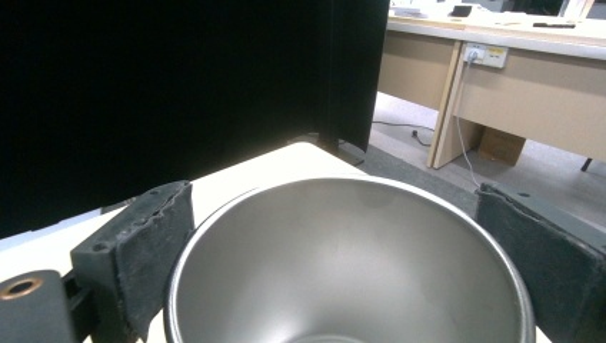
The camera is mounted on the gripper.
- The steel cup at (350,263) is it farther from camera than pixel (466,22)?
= No.
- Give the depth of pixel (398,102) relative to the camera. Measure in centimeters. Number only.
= 266.8
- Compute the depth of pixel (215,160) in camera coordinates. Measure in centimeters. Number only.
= 111.5
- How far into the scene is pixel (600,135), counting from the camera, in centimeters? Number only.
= 116.6
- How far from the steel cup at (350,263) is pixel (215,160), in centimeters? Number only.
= 105.7
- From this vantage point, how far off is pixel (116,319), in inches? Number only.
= 2.4
